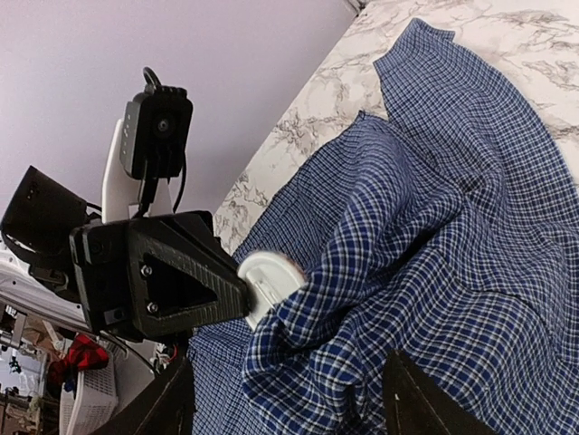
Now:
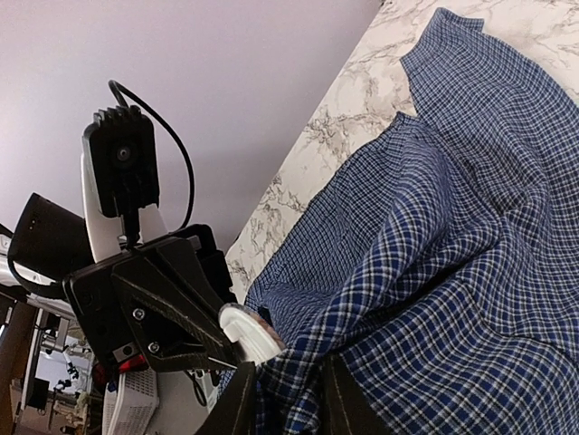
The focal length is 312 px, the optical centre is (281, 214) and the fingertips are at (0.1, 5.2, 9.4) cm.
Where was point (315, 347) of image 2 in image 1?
[327, 282]
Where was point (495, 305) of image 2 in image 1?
[463, 267]
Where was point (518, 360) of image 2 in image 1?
[490, 309]
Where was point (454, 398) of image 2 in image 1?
[441, 346]
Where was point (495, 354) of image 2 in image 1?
[469, 307]
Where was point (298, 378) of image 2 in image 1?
[315, 310]
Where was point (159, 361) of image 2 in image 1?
[156, 321]
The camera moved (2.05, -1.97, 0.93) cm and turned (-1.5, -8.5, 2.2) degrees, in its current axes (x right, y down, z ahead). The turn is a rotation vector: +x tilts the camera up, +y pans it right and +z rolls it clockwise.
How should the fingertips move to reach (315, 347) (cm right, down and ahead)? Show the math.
Match in image 1: (327, 282)
Lens distortion: too large to triangulate
Depth by eye ≈ 8.8 cm
Right of the camera ≈ 1.0 cm
Down from the camera ≈ 4.0 cm
From the fingertips = (right, down, depth) - fingertips = (1.0, 4.0, 8.8) - (0.1, 5.2, 9.4) = (0.9, -1.2, -0.6) cm
Between the fingers? maybe
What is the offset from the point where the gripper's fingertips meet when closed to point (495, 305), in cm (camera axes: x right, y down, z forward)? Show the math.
Match in image 1: (463, 267)
Lens distortion: too large to triangulate
Depth by eye ≈ 13.3 cm
Right of the camera ≈ 11.3 cm
Down from the camera ≈ 4.8 cm
From the fingertips = (right, down, depth) - fingertips = (11.3, 4.8, 13.3) - (0.1, 5.2, 9.4) = (11.2, -0.4, 3.9) cm
Between the fingers? no
